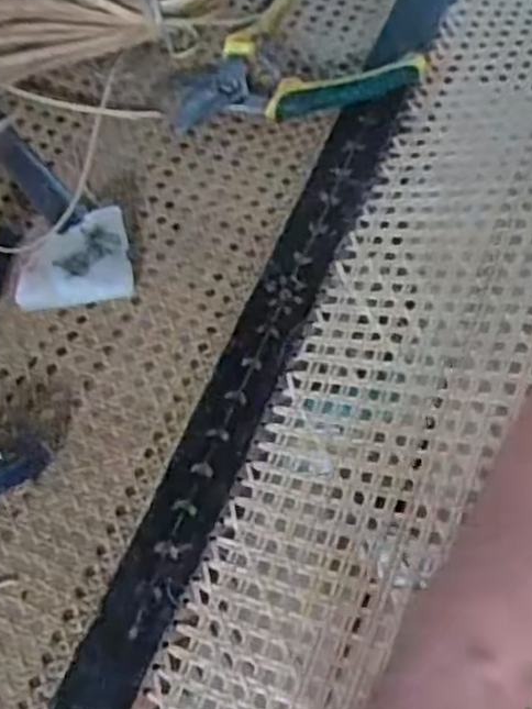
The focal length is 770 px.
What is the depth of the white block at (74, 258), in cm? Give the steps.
Endpoints: (15, 286), (134, 286)
Physical size ≈ 7.5 cm
Apparent size = 134 - 15 = 119 px
Distance = focal length * physical size / apparent size = 770 * 7.5 / 119 = 48.5 cm
